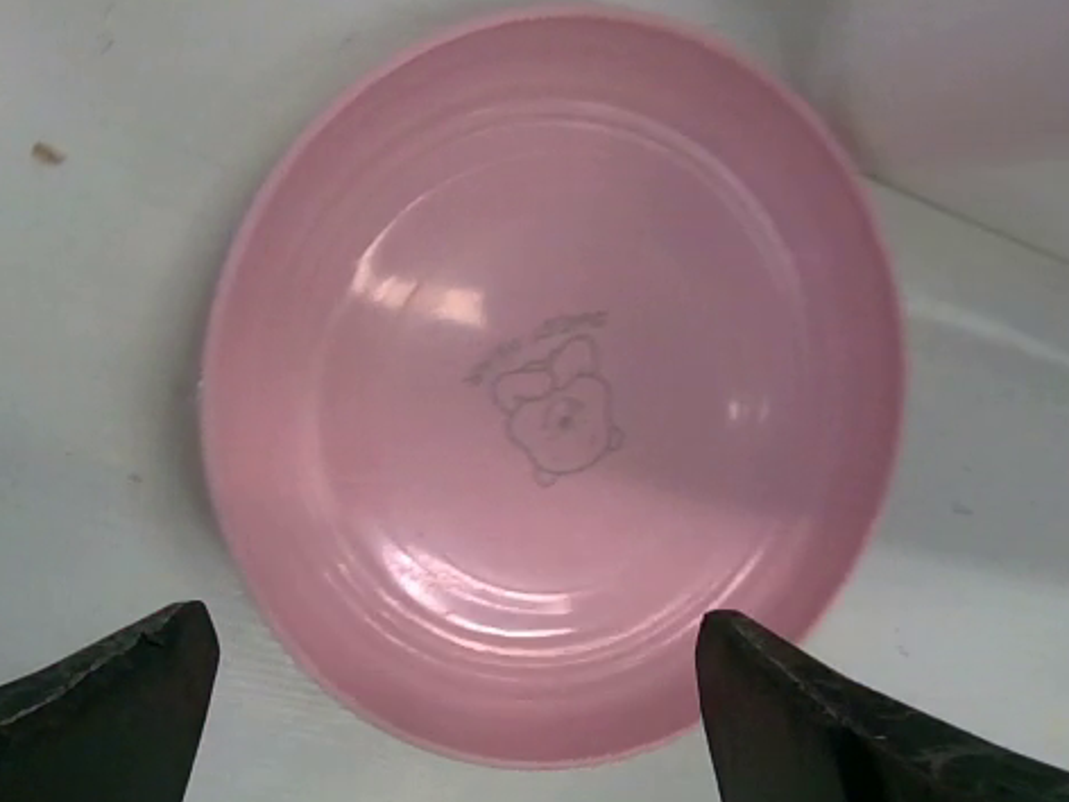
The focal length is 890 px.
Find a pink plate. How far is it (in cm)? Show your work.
Pixel: (553, 359)
Edge pixels: (270, 623), (832, 144)
Span in the image = √((832 - 270)² + (623 - 144)²) = 738 px
Real span ≈ 21.3 cm
Distance from the camera = focal length · real span / span in the image = 890 · 21.3 / 738 = 25.7 cm
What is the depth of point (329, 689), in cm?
24.2
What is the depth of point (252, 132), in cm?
22.3
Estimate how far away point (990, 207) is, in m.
0.26
